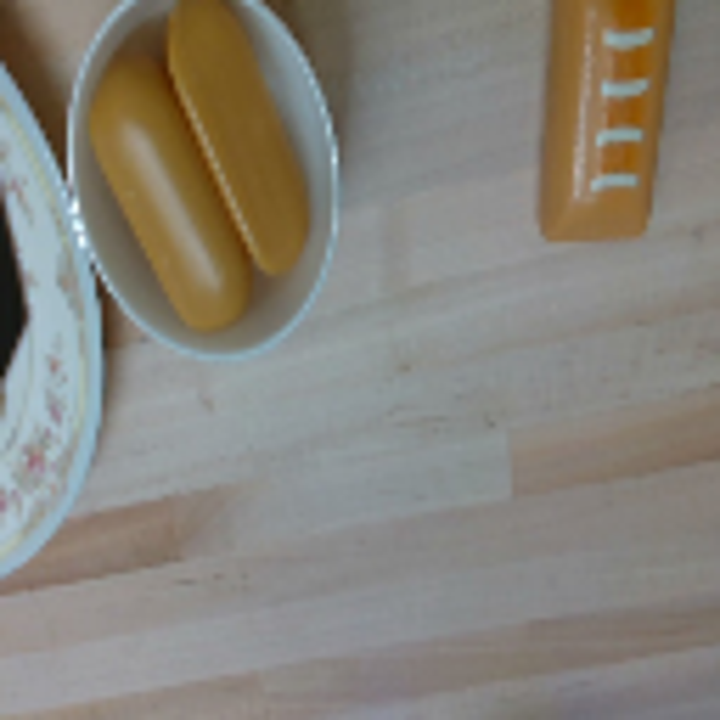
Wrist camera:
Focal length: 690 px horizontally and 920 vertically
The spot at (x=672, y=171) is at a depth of 30.8 cm.
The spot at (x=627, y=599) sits 39.5 cm from the camera.
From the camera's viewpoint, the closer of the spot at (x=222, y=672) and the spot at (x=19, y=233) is the spot at (x=19, y=233).
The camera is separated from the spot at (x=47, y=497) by 35.0 cm.
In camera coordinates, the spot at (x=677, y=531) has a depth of 37.8 cm.
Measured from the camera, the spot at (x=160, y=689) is 42.1 cm away.
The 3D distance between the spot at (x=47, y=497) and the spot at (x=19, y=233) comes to 10.2 cm.
